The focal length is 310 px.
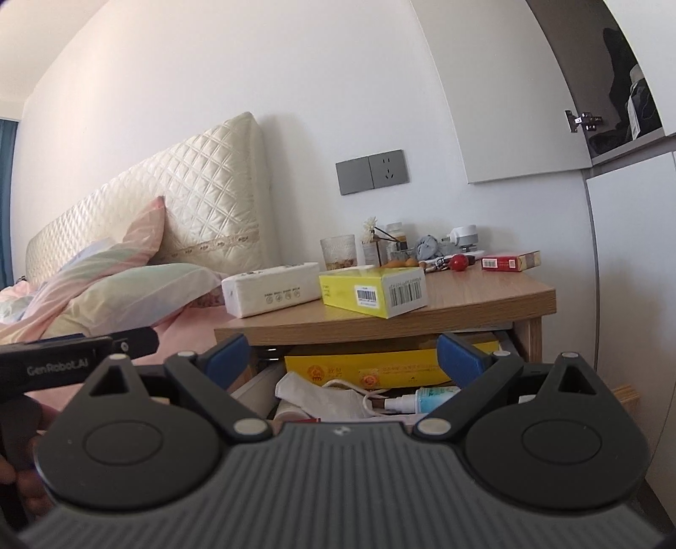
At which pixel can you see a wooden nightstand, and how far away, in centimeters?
(464, 303), 28.5 centimeters

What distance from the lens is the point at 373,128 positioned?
734 mm

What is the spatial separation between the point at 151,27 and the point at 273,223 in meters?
1.160

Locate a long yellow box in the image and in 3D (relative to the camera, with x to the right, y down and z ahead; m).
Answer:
[374,292], at (0.030, 0.029, 0.296)

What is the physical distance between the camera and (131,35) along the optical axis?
0.942 meters

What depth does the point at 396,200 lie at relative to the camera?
0.738 meters

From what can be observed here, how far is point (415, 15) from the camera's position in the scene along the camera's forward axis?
0.662 metres

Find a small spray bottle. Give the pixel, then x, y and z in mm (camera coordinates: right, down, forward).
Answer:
[426, 398], at (91, 149, 309)

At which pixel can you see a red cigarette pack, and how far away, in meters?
[509, 262], 0.392 meters

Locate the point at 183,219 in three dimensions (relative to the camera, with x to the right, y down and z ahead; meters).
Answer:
(-0.414, -0.110, 0.741)

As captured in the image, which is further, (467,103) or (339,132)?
(339,132)

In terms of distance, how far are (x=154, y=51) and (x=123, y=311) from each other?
1.138m

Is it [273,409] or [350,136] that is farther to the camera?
[350,136]

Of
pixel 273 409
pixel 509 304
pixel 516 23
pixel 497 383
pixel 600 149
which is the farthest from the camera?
pixel 516 23

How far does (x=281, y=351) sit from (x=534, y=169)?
0.664 metres

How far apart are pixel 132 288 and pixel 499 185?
0.792 meters

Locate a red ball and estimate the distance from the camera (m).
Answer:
(459, 262), 0.495 m

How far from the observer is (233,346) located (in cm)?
11.4

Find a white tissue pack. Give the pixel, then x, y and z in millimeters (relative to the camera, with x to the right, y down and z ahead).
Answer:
[270, 294], at (-100, 45, 424)

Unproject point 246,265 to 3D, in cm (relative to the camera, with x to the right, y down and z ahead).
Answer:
(-22.3, 1.0, 70.9)

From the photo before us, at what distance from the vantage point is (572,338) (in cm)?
63.9

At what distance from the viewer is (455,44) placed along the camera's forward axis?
2.059 feet

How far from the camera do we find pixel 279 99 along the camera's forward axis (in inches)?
31.08
